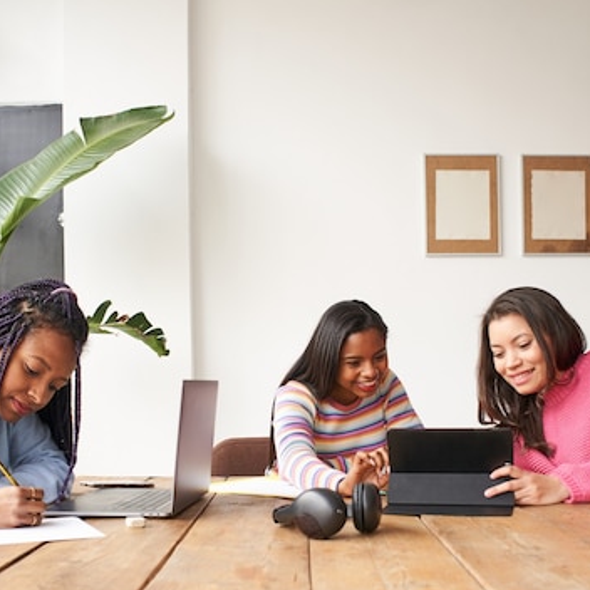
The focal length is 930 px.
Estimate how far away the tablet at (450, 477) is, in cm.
165.2
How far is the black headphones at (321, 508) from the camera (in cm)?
138.7
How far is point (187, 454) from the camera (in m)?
1.731
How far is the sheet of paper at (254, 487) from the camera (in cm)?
202.9
